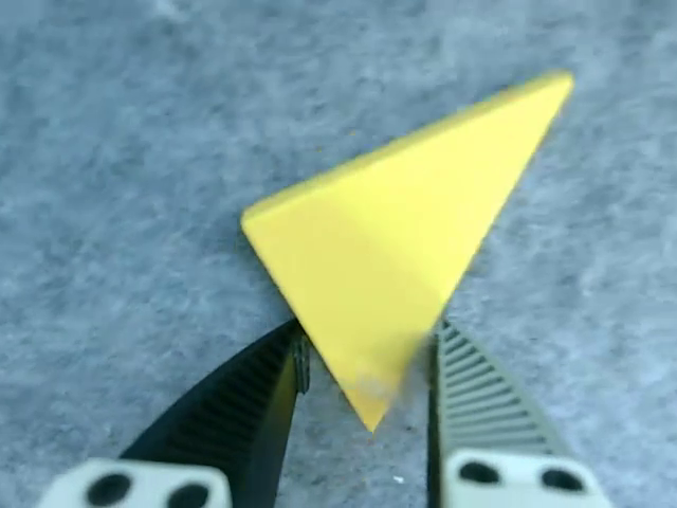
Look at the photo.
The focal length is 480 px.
**Question:** Pixel (453, 260) and pixel (374, 425): which one is nearer to the camera?
**Answer:** pixel (453, 260)

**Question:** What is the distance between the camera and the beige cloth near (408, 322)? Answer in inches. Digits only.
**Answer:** not in view

**Question:** Point to the yellow triangle.
**Answer:** (402, 221)

**Question:** Determine whether pixel (187, 89) is positioned at a distance of less than 9 in from the camera. (yes/no)
**Answer:** yes

